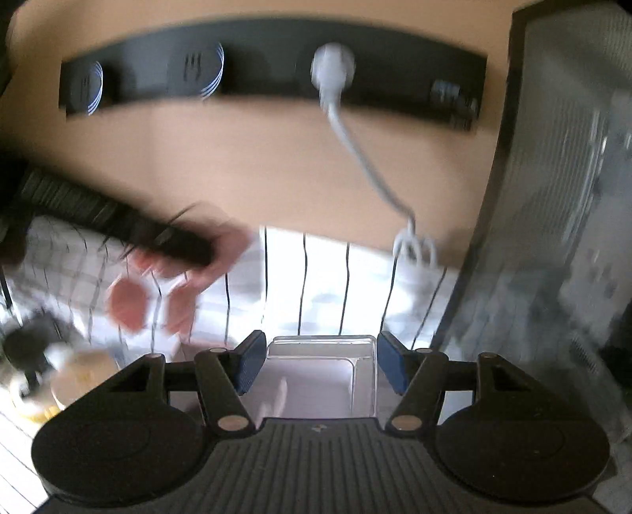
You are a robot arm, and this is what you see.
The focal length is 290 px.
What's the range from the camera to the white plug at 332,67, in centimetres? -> 18.7 centimetres
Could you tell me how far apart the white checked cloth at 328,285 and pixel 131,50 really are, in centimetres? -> 35.6 centimetres
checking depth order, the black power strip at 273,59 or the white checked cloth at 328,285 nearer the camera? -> The black power strip
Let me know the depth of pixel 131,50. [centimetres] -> 20.4 centimetres
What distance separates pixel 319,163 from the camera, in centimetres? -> 28.4 centimetres
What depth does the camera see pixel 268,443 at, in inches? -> 2.0 inches
